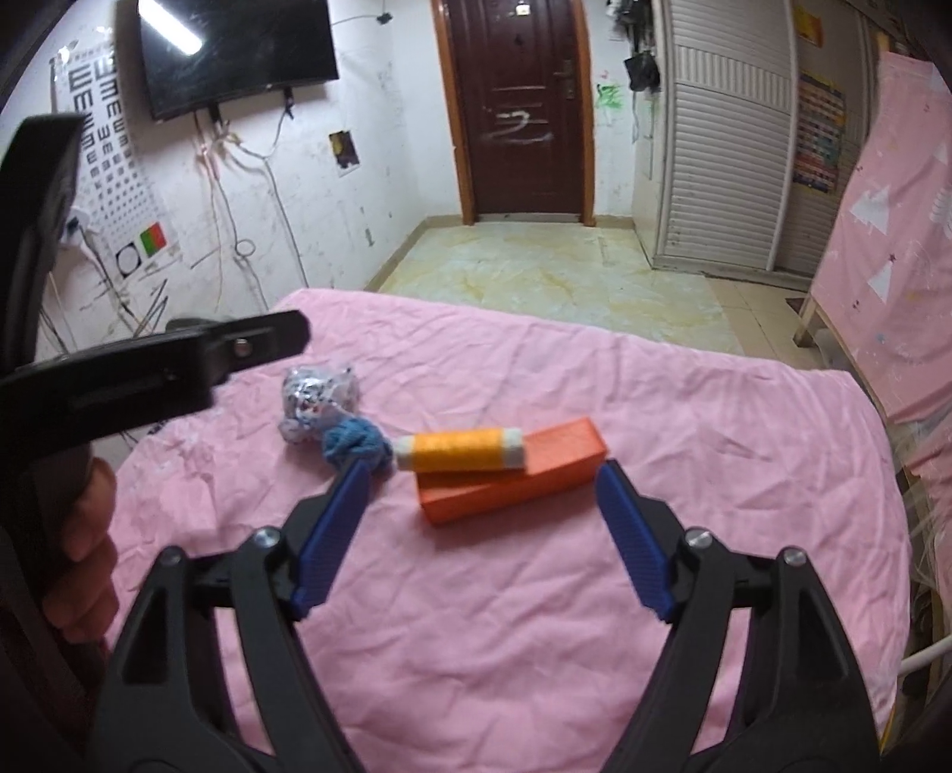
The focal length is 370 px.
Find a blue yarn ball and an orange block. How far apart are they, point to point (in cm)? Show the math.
Blue yarn ball: at (355, 439), depth: about 17.5 cm
Orange block: at (566, 455), depth: about 16.3 cm
Difference across the image: about 10.3 cm
Depth difference = 17.5 - 16.3 = 1.2 cm
Distance = sqrt(difference across the image^2 + depth difference^2) = sqrt(10.3^2 + 1.2^2) = 10.4 cm
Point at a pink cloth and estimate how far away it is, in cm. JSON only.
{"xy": [497, 643], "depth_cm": 12.1}
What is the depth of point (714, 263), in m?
1.636
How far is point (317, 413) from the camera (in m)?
0.190
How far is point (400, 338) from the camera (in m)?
0.273
